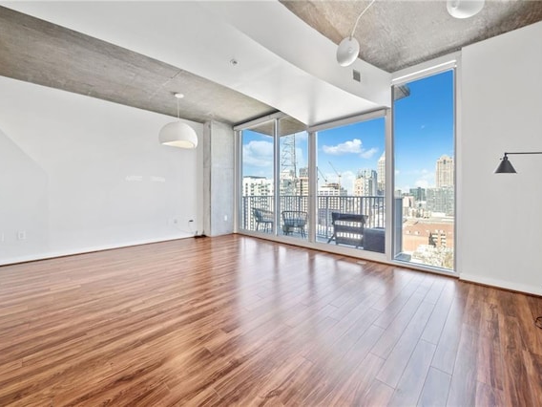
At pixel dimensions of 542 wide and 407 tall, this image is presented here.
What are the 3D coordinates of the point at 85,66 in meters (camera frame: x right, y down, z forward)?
(-2.59, -1.91, 3.29)

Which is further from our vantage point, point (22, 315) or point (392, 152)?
point (392, 152)

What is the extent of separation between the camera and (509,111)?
104 inches

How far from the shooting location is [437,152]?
3257mm

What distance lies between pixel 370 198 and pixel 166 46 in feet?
11.9

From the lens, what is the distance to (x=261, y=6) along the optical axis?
2138 mm

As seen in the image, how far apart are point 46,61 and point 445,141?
18.0 feet

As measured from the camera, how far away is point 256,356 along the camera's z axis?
1580 mm

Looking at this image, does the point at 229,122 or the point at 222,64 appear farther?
the point at 229,122

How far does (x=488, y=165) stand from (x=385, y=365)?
2676mm

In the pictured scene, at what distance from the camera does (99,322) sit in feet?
6.64

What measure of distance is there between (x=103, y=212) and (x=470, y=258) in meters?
5.96

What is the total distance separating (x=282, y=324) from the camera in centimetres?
197

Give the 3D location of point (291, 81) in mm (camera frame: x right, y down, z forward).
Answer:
(250, -1473, 2845)

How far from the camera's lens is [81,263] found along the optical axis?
3.70 meters

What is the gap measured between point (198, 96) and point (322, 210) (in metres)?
3.20

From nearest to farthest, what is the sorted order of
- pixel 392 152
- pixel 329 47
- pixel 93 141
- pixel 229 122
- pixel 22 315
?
pixel 22 315, pixel 329 47, pixel 392 152, pixel 93 141, pixel 229 122

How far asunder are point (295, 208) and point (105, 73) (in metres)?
4.11

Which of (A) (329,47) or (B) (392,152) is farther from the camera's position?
(B) (392,152)

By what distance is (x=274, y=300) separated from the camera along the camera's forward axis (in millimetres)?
2398

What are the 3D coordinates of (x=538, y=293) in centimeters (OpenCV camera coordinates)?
(282, 95, 246)

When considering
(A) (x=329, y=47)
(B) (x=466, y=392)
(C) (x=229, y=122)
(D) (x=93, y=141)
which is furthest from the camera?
(C) (x=229, y=122)

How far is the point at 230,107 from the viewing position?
493cm
